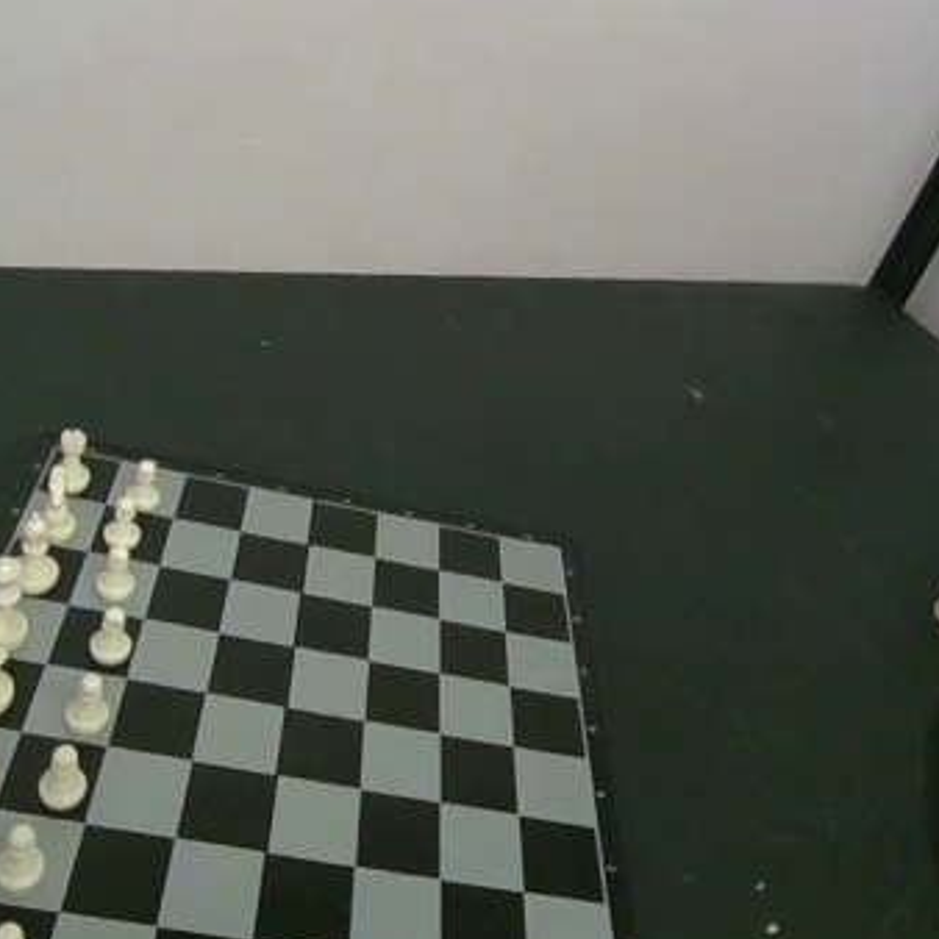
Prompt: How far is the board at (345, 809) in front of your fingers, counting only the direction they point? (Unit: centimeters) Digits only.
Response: 22.1

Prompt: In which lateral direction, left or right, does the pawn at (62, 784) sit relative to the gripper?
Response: left

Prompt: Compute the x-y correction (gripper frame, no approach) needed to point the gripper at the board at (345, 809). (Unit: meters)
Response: left by 0.032 and down by 0.255

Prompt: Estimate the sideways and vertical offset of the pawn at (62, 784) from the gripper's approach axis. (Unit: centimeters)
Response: left by 12.8 and down by 22.2

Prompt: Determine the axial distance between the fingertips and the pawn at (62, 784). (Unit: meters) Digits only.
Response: 0.200

